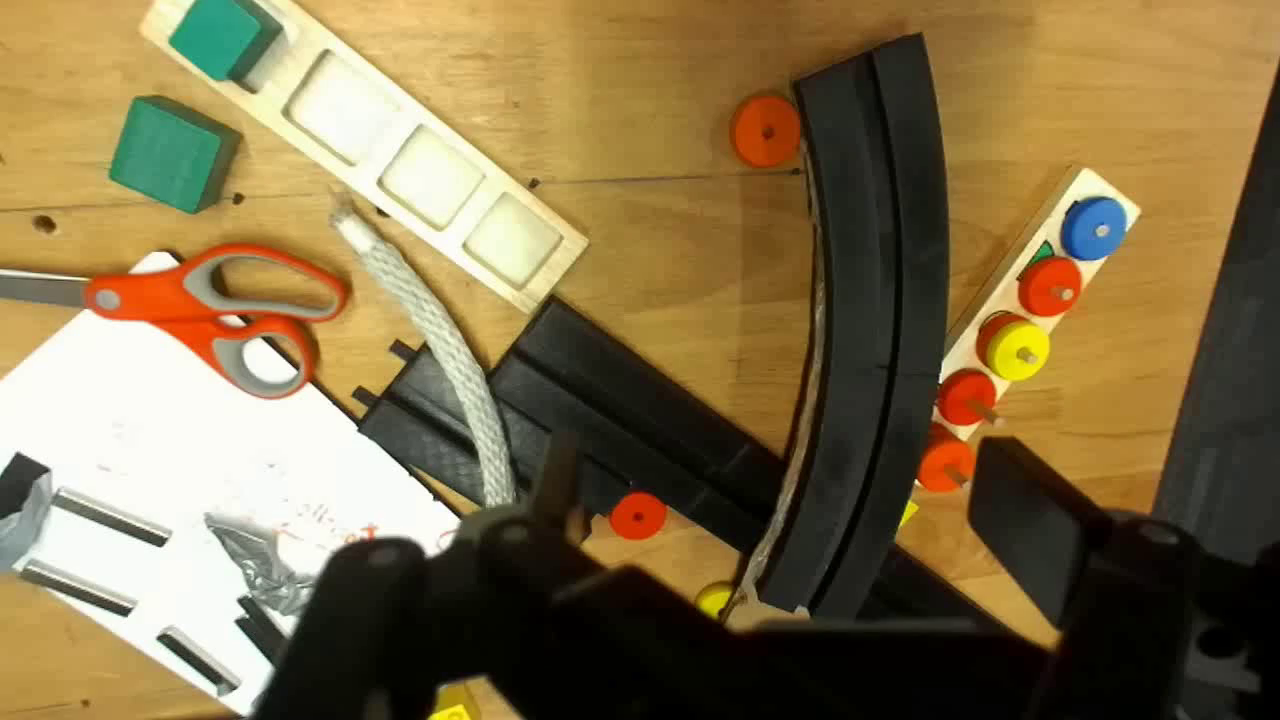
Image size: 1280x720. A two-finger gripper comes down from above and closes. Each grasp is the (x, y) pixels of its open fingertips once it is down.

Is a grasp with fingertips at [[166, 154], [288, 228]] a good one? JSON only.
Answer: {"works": false, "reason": "finger_hits_object"}

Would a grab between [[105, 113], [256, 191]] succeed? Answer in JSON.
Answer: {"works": true}

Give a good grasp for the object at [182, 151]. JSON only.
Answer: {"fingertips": [[114, 122], [249, 184]]}

